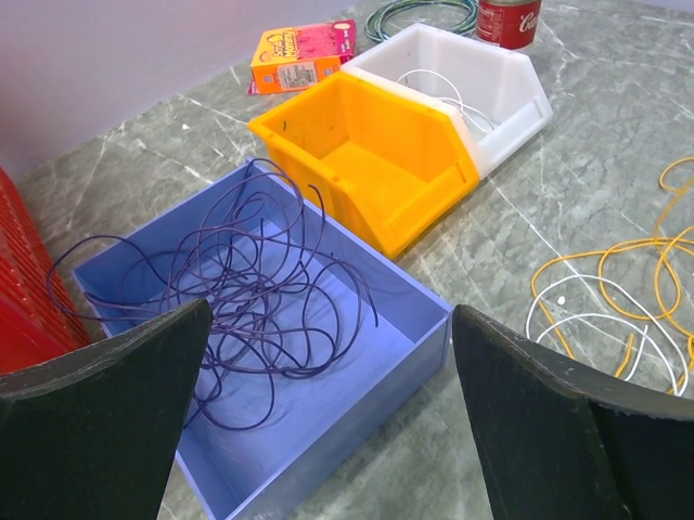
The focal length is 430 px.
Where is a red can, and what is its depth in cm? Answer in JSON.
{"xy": [506, 22], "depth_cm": 44.8}
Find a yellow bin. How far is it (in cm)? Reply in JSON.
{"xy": [388, 165], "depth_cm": 44.8}
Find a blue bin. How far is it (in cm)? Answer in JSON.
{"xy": [256, 473], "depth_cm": 27.3}
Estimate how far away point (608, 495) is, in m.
0.064
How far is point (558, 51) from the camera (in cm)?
54.9
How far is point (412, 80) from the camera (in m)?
0.507
